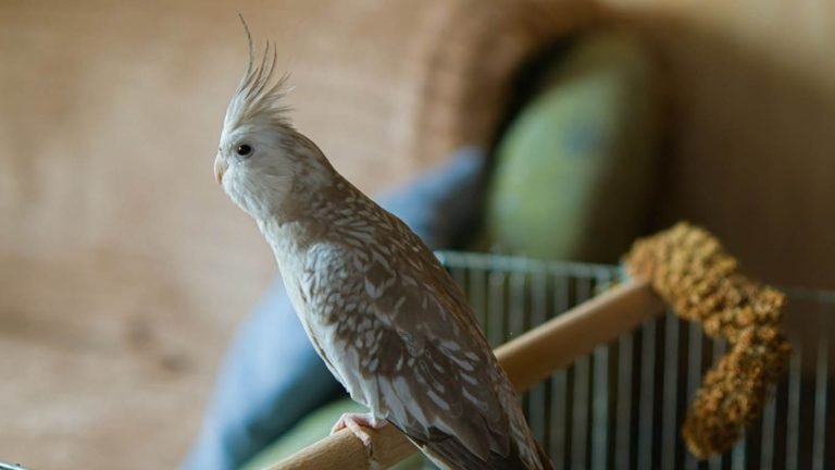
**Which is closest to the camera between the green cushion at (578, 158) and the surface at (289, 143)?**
The surface at (289, 143), I think.

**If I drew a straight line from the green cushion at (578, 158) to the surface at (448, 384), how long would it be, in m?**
They're about 0.86 meters apart.

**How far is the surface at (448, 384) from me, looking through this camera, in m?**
Depth: 1.29 meters.

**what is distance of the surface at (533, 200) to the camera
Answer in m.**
That's 2.09 meters.

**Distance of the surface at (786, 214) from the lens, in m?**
Somewhere near 2.24 meters.

